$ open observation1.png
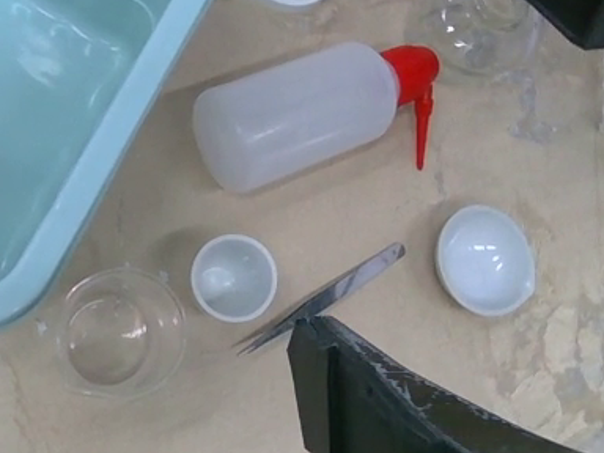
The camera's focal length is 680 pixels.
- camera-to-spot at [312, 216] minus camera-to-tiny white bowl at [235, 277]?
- Roughly 5.4cm farther from the camera.
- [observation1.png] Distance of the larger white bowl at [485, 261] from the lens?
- Close to 42.9cm.
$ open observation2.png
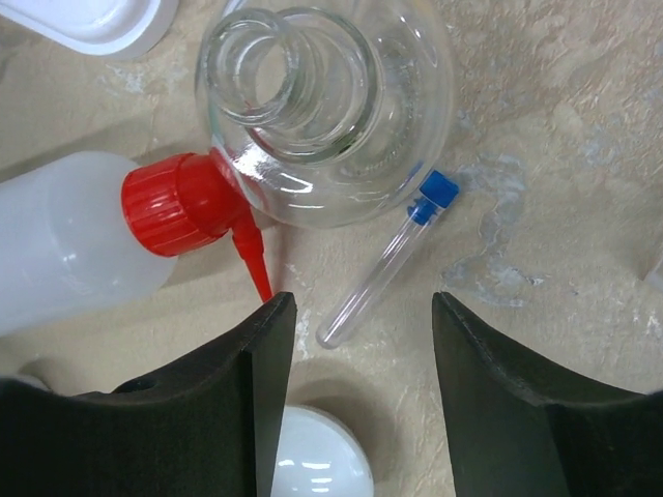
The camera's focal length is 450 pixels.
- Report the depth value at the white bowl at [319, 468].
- 19.1cm or so.
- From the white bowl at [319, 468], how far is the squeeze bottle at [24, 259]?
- About 14.0cm apart.
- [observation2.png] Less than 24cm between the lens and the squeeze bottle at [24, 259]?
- yep
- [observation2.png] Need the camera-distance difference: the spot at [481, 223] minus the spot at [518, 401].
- Something like 10.4cm.
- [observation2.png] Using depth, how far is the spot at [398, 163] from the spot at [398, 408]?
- My estimate is 11.2cm.
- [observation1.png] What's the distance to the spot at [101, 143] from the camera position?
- I'd estimate 22.0cm.
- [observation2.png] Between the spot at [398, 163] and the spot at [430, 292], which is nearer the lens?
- It's the spot at [398, 163].
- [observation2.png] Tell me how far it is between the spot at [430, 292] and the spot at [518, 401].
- About 11.6cm apart.
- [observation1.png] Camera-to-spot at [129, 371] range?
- 34.8cm or so.
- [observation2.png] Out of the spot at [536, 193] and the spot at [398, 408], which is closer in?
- The closer one is the spot at [536, 193].
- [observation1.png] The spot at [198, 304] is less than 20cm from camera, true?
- nope
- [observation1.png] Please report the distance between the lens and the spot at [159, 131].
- About 38.2cm.
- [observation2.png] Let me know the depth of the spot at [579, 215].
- The camera is 15.6cm from the spot at [579, 215].
